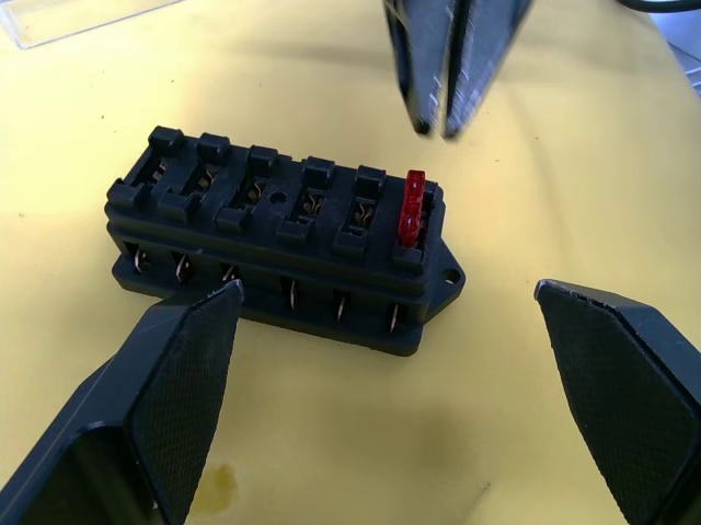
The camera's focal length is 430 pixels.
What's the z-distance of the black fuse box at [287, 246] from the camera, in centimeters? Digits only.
11.5
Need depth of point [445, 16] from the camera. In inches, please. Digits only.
3.4
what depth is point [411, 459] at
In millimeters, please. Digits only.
109
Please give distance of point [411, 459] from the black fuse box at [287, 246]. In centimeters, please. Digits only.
6.3
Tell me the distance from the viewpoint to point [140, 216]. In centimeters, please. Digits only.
11.9
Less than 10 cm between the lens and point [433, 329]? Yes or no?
no
